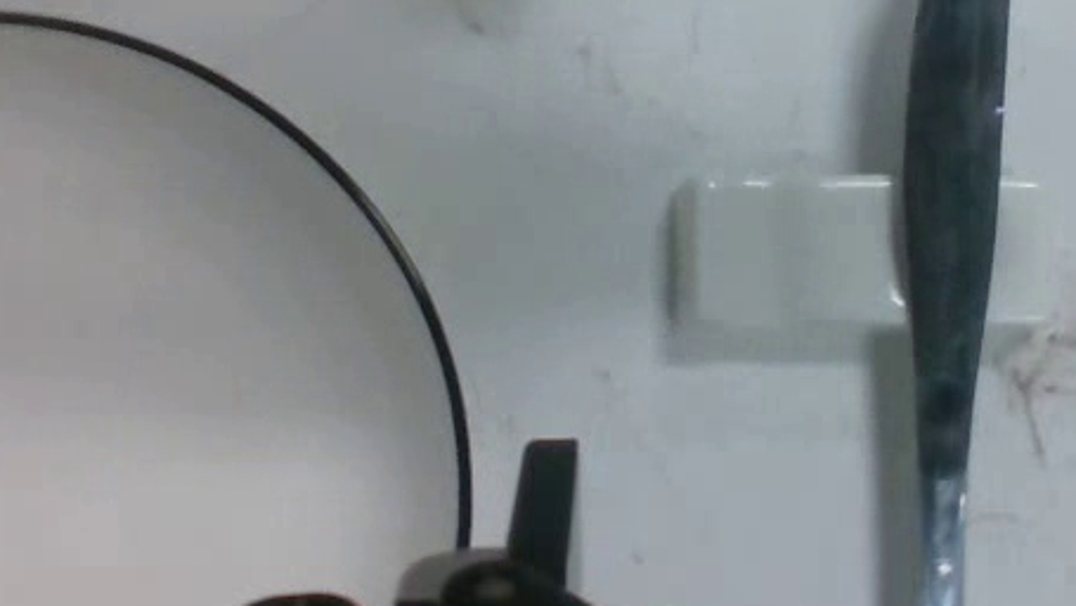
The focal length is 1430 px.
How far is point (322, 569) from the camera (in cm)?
27.0
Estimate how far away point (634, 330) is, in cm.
28.2
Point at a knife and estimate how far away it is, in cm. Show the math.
Position in the image: (956, 181)
Opposite edges: (902, 276), (991, 280)
Span in the image = √((991 − 902)² + (280 − 276)²) = 89 px
True span ≈ 1.7 cm
Distance = focal length × true span ÷ span in the image = 1430 × 1.7 ÷ 89 = 27.3 cm
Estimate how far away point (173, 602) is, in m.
0.268
